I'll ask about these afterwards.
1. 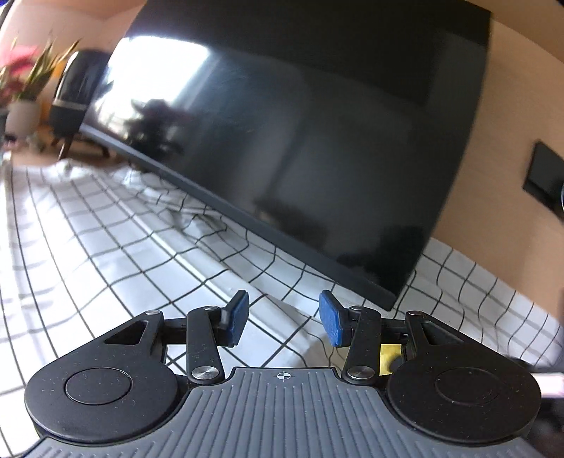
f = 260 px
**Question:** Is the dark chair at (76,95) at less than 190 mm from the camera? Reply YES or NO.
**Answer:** NO

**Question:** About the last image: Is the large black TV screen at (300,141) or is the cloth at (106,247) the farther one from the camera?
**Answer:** The large black TV screen

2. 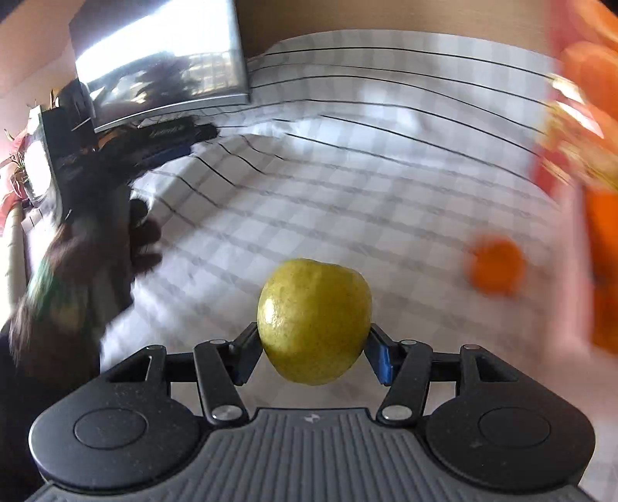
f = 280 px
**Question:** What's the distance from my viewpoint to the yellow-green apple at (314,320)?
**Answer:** About 103 mm

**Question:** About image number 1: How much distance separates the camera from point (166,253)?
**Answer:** About 245 mm

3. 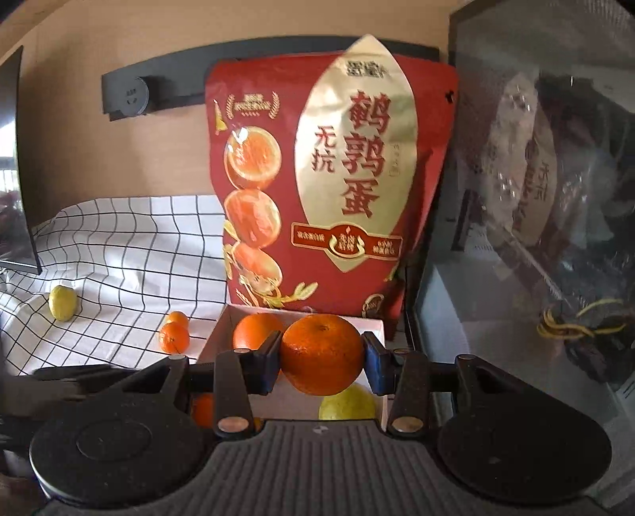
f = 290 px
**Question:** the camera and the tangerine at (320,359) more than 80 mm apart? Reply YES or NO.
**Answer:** YES

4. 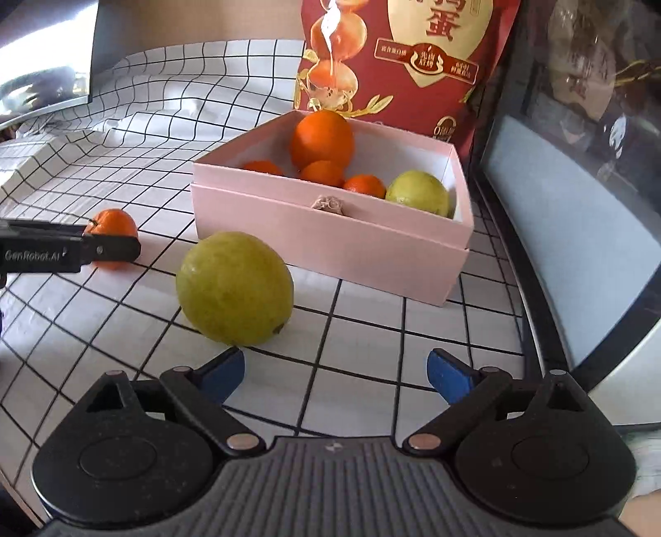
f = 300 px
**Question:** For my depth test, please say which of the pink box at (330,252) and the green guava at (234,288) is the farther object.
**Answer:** The pink box

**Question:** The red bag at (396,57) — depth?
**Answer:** About 279 mm

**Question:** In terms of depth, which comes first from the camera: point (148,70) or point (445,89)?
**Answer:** Point (445,89)

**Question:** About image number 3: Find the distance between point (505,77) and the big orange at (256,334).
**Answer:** About 344 mm

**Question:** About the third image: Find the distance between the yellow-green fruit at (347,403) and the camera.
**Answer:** About 261 mm

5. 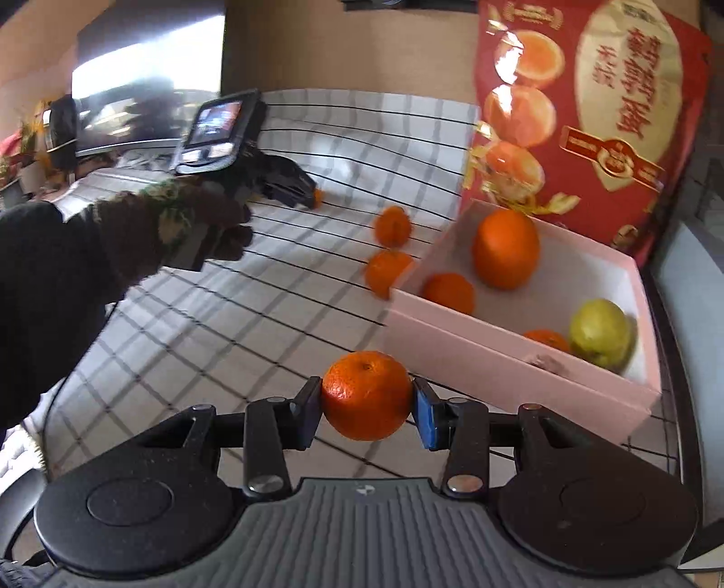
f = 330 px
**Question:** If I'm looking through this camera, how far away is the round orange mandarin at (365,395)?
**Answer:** About 114 mm

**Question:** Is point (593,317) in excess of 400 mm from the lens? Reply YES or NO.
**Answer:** NO

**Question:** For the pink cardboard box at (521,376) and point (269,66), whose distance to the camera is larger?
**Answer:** Point (269,66)

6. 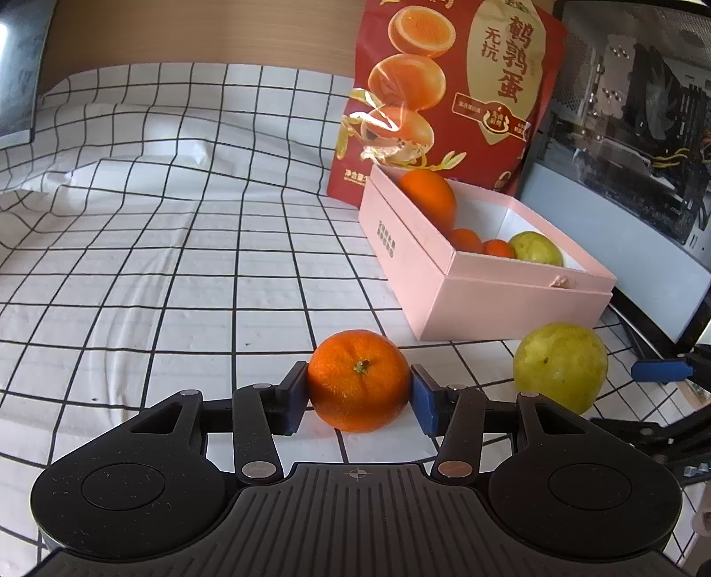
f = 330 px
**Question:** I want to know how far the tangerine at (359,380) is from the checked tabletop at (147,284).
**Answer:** About 174 mm

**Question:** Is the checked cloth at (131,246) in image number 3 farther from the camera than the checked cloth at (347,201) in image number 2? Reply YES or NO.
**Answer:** YES

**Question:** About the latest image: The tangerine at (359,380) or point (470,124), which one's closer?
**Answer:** The tangerine at (359,380)

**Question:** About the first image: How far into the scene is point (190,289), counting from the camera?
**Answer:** About 218 mm

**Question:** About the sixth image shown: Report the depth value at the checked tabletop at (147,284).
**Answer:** About 203 mm

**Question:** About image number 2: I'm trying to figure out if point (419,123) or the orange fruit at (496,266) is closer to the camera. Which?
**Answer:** The orange fruit at (496,266)

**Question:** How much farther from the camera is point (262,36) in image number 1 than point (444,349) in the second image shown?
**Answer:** 100 mm

